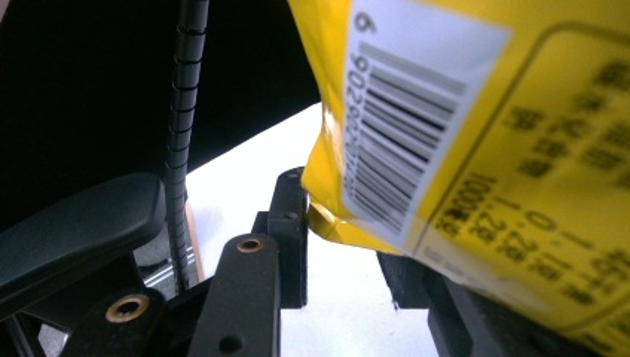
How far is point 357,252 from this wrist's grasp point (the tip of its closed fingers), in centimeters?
13.8

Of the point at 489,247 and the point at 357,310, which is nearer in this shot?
the point at 489,247

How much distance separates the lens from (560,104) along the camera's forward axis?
0.04 metres

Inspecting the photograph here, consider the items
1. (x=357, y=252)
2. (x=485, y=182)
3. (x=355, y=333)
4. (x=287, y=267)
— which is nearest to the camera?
(x=485, y=182)

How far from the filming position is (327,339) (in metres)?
0.20

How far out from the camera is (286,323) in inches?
8.65

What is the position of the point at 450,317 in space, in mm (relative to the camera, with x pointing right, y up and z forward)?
(32, -32, 75)

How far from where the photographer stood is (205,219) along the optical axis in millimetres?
322

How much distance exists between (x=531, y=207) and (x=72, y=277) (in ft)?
0.95

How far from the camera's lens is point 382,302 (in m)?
0.21

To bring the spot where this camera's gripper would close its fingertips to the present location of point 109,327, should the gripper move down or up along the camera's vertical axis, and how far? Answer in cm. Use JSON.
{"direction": "down", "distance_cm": 1.9}

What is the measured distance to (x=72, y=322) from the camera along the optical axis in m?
0.27

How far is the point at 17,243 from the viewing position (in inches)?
9.45

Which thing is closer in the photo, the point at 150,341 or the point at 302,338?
the point at 150,341

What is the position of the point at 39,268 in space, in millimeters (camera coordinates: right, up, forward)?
(-189, -62, 220)

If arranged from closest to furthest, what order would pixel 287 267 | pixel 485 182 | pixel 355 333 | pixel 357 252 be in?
pixel 485 182, pixel 287 267, pixel 355 333, pixel 357 252

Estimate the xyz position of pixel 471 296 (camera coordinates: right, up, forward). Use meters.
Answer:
(0.031, -0.023, 0.063)

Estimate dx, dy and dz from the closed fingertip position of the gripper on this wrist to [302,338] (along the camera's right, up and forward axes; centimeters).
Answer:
(-1.7, -9.7, 9.6)

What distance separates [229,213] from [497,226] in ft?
0.95

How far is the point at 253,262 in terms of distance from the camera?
0.229 ft

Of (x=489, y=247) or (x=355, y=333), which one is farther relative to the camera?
(x=355, y=333)

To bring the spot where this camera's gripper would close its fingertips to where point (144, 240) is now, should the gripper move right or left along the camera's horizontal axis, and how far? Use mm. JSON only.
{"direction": "left", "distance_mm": 139}

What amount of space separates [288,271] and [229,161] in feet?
1.00

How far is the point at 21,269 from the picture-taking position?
220mm

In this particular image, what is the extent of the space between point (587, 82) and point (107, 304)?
81 mm

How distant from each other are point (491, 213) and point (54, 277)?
0.28 m
